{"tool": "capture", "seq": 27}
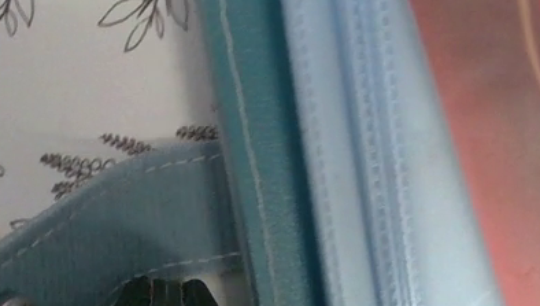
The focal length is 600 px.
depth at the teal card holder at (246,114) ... 8.7 cm.
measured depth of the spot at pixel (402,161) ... 9.0 cm.
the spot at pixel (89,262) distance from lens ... 9.2 cm.
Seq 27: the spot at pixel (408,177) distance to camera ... 9.1 cm.
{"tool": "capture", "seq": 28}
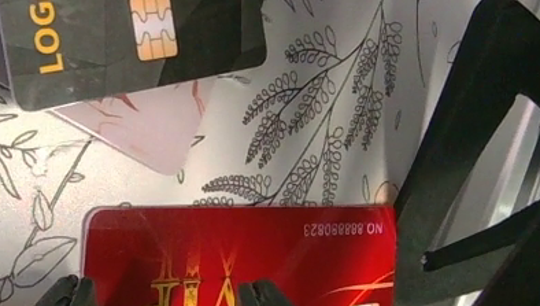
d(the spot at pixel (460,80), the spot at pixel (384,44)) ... 2.0 cm.
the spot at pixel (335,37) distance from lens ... 14.0 cm.
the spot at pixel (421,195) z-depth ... 15.4 cm.
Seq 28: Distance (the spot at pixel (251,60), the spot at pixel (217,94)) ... 1.0 cm.
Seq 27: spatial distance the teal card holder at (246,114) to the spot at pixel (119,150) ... 2.2 cm.
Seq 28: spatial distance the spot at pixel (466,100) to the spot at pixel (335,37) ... 3.3 cm.
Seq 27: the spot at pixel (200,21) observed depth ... 8.7 cm.
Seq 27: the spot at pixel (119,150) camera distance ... 9.3 cm.
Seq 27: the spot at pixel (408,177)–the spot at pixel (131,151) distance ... 4.2 cm.
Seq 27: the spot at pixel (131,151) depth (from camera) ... 9.4 cm.
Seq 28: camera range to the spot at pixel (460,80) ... 14.7 cm.
